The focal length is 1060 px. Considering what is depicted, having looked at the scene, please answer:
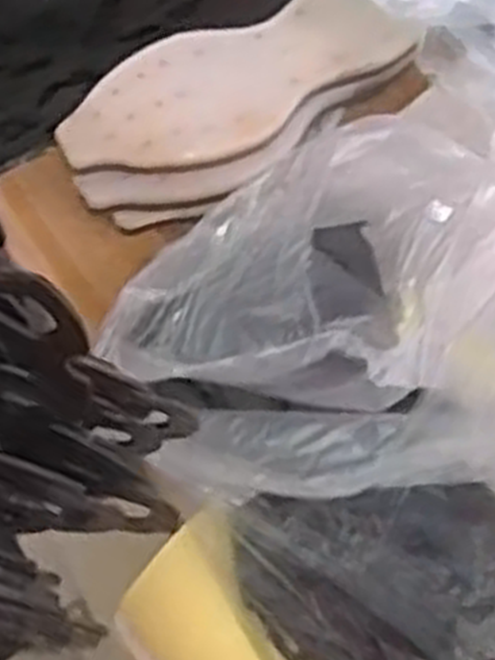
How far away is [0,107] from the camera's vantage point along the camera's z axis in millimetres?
1222

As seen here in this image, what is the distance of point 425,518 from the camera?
1.810ft

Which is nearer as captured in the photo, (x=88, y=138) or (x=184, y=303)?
(x=184, y=303)

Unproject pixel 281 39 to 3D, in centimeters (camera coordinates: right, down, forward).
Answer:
(2.5, -20.5, 73.2)

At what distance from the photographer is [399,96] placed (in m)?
0.787

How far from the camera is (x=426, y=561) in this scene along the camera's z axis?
1.793ft

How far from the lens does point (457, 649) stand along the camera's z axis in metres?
0.528

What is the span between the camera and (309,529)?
587 mm

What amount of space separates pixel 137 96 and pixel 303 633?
35.7 cm

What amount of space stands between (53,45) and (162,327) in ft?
2.550

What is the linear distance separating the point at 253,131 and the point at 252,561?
28.0cm

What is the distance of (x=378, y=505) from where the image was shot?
1.854 feet

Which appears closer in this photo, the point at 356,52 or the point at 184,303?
the point at 184,303

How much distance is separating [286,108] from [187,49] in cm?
8.2

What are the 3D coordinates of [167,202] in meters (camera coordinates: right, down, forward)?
(-0.055, -0.088, 0.719)

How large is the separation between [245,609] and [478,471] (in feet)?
0.718

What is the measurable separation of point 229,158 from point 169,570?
0.874 feet

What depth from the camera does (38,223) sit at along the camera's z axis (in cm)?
76.7

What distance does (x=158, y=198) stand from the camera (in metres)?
0.718

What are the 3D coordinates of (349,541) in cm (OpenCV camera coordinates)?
(5.3, 10.9, 57.1)
